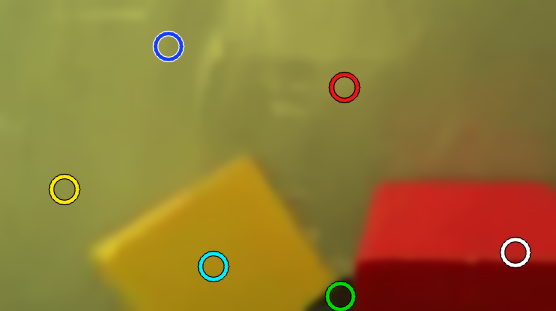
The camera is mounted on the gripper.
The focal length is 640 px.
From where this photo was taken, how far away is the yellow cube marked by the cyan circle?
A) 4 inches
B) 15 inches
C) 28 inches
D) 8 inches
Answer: A
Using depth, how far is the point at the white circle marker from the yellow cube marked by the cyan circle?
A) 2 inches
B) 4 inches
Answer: A
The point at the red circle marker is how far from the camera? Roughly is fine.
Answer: 4 inches.
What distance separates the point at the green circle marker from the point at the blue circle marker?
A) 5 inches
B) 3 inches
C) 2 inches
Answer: C
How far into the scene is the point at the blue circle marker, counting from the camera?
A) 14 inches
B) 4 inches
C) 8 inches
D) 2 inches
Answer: B
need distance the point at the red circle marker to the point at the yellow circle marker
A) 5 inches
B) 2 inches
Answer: B
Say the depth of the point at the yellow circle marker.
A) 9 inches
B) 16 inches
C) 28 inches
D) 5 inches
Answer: D
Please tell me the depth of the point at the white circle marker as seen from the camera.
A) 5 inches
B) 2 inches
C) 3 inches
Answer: C
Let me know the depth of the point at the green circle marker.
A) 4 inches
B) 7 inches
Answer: A
